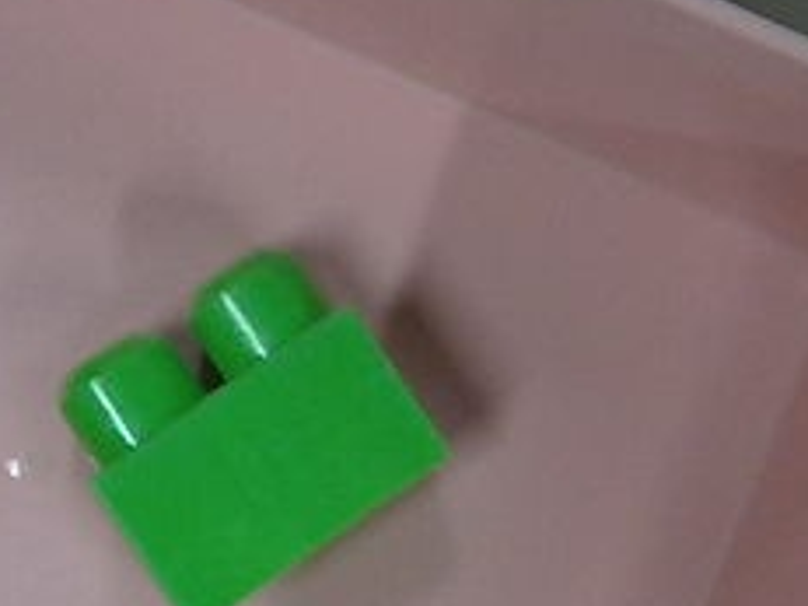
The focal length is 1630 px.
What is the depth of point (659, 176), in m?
0.361
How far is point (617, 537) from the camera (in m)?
0.367
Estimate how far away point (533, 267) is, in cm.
36.6
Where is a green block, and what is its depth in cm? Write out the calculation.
Position in the image: (229, 481)
Opposite edges: (116, 514), (375, 341)
Size in pixels = sqrt((375 - 116)^2 + (514 - 341)^2) = 311 px
Actual size ≈ 6.2 cm
Depth = focal length * actual size / size in pixels = 1630 * 6.2 / 311 = 32.5 cm
